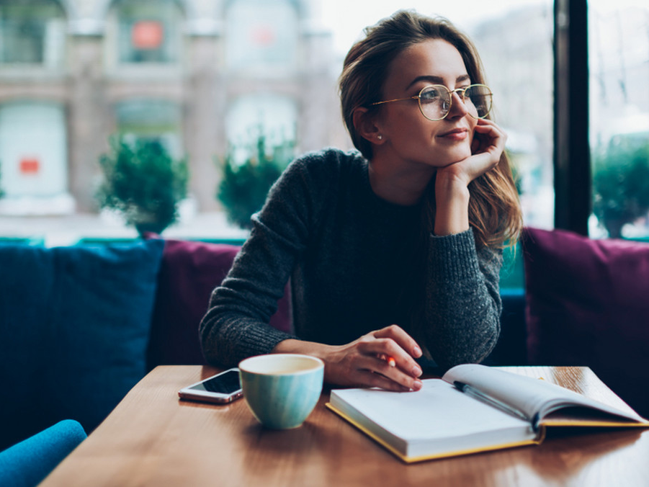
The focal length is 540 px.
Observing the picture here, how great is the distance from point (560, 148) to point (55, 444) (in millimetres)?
2070

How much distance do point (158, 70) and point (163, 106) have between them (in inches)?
10.7

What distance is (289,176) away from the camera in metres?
1.33

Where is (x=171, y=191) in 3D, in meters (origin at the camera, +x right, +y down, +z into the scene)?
(-0.70, -0.23, 2.44)

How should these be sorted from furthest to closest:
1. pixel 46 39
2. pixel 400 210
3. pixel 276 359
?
pixel 46 39, pixel 400 210, pixel 276 359

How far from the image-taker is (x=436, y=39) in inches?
48.3

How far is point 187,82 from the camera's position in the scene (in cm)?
319

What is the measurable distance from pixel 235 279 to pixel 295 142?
1.58 m

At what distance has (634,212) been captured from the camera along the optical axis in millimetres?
2269

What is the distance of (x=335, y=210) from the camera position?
133cm

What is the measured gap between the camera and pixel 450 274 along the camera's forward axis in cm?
109

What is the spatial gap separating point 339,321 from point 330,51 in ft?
6.55

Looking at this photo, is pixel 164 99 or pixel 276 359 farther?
pixel 164 99

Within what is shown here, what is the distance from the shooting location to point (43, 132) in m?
3.32

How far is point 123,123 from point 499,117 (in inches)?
95.1

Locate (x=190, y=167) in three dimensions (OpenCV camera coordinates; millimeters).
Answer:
(-643, -365, 2578)

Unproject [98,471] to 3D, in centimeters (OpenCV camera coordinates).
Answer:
(-24, 24, 58)

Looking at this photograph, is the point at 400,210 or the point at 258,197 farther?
the point at 258,197

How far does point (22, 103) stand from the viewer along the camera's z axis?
3.31 m

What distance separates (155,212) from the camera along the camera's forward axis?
8.00 feet

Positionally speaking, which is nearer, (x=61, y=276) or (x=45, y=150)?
(x=61, y=276)

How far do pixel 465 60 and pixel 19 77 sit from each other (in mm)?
3054

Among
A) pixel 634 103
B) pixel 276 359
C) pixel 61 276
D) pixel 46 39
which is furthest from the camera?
pixel 46 39
